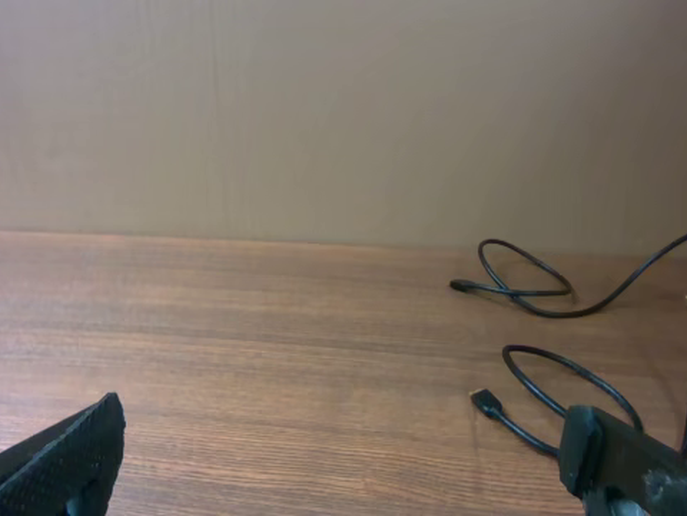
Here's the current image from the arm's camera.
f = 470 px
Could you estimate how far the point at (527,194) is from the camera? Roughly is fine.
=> 59 cm
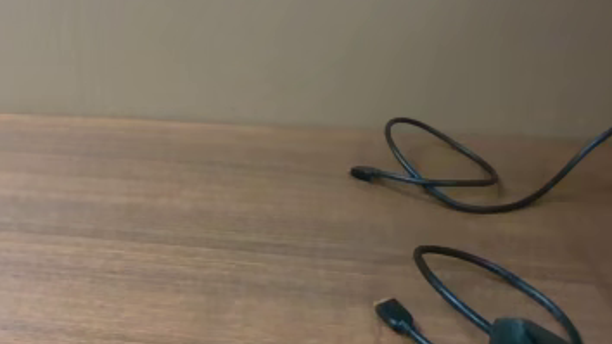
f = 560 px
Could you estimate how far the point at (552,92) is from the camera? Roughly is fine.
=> 64 cm
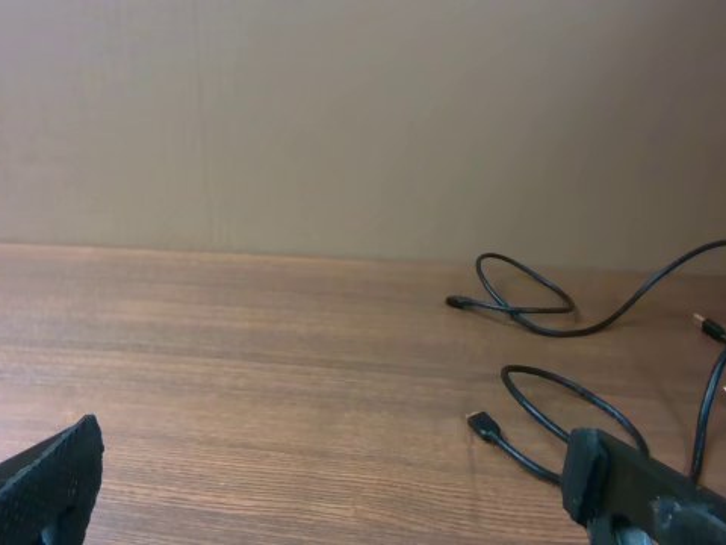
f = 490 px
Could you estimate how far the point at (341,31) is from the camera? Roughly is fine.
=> 53 cm
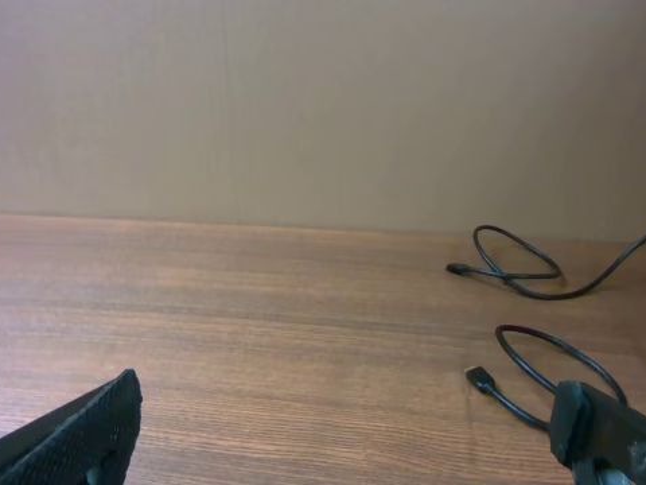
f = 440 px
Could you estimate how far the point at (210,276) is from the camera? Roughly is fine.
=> 53 cm
